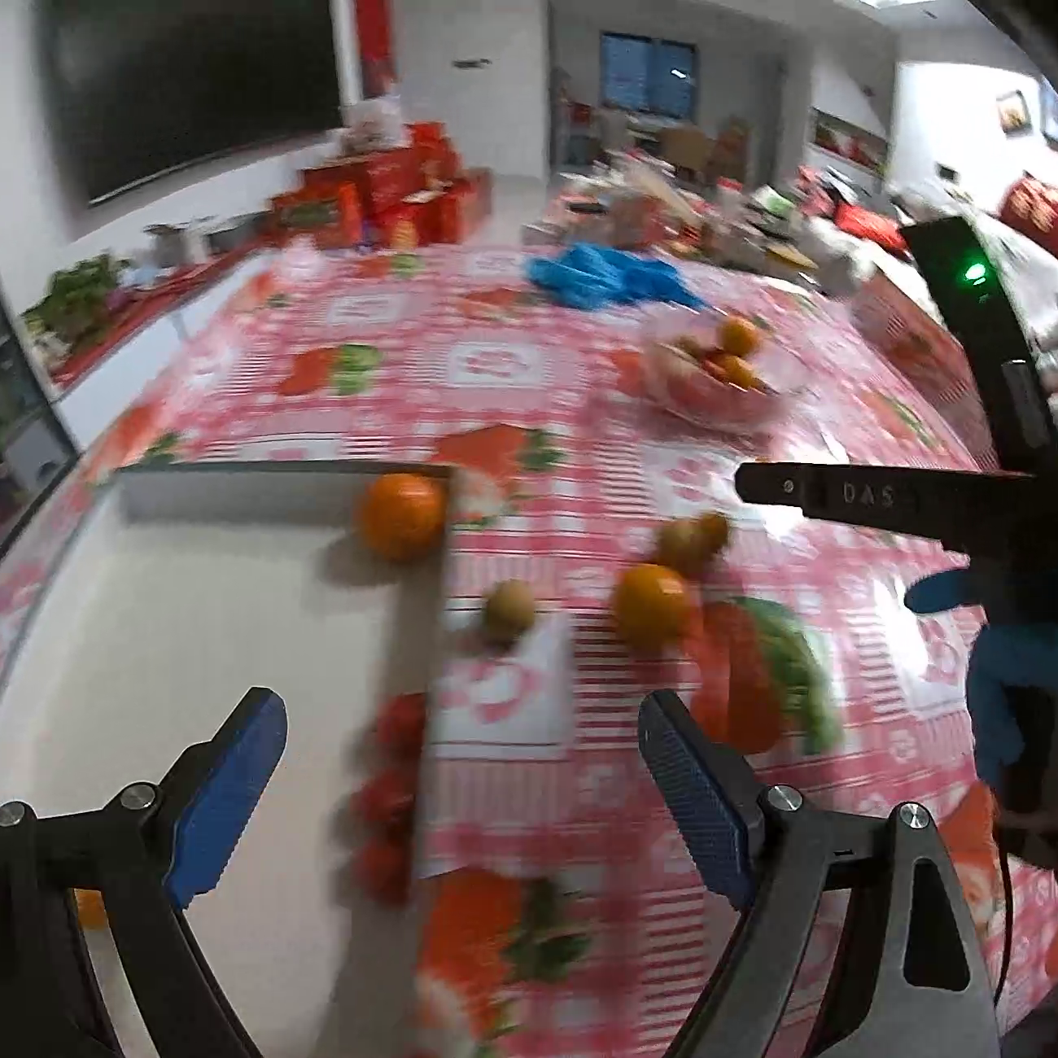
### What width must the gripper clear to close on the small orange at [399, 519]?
About 38 mm.

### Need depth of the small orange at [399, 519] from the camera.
About 216 mm.

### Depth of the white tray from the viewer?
About 234 mm.

